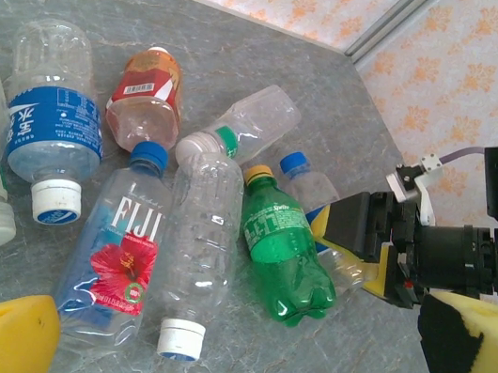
Suppose a haze effect is added that grows stronger toward the bottom of the picture; which of the green-printed label at (274, 218) or the blue label at (46, 114) looks hazier? -> the green-printed label
Which is nearer to bumping into the top border of the picture: the blue label at (46, 114) or the green-printed label at (274, 218)? -> the blue label
Seen from the wrist camera, if the blue label at (46, 114) were carried over to a box held by the gripper, which way would the blue label at (46, 114) move, left or right? -> right
If you sort the blue label at (46, 114) and the white cap at (182, 335) by x ascending, which is at index 0, the white cap at (182, 335) or the blue label at (46, 114)? -> the blue label
If the green Sprite bottle at (295, 286) started tipping sideways toward the white cap at (182, 335), which side of the green Sprite bottle at (295, 286), left or right as the camera sees it, would need a brace? -> left
